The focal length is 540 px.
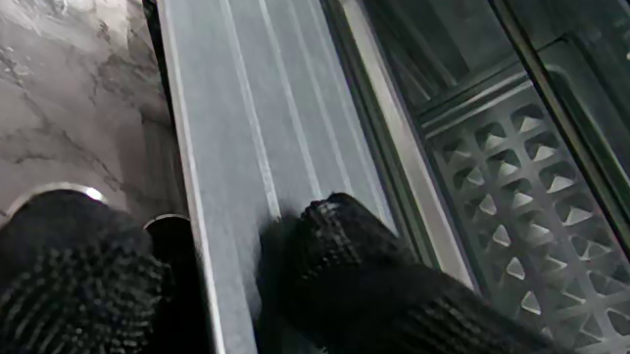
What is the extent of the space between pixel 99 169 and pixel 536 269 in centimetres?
24.1

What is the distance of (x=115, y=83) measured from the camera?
25.4 centimetres

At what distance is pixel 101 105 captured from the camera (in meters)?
0.24

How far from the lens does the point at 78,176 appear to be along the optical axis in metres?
0.20

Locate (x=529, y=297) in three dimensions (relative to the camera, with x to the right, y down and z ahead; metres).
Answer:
(0.114, 0.068, 0.321)

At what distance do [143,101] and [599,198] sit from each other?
0.757 feet

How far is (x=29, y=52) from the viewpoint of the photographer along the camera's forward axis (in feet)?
0.69

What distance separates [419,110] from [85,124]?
0.730 ft

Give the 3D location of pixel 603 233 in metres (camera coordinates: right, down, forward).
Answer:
(0.141, 0.031, 0.308)

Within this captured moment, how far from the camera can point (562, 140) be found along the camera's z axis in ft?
1.04

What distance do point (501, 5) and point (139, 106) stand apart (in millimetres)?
183

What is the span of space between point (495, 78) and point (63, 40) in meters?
0.25

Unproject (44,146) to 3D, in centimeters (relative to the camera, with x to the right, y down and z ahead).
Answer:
(-10.4, -1.3, 19.4)

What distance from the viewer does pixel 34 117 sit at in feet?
0.64

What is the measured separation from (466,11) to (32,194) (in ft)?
0.78

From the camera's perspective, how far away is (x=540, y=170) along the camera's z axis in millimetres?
338

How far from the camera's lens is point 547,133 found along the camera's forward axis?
0.34m

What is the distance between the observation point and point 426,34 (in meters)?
0.32
